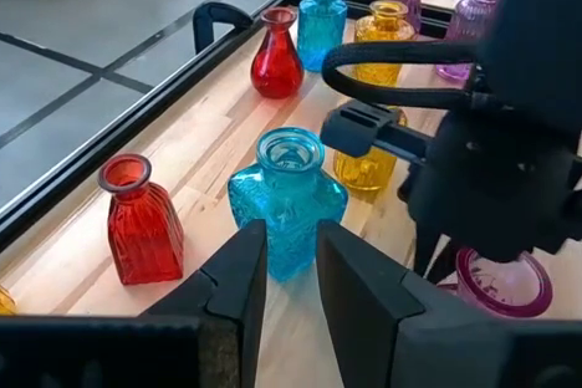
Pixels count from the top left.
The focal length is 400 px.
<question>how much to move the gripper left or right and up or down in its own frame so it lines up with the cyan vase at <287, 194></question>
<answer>right by 0.8 cm, down by 5.4 cm</answer>
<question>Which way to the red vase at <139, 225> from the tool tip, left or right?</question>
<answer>left</answer>
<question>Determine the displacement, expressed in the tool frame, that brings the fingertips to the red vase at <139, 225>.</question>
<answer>left by 9.9 cm, down by 8.6 cm, forward by 16.8 cm</answer>
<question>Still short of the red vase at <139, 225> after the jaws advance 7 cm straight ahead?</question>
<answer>yes</answer>
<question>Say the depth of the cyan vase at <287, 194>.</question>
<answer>27.1 cm</answer>
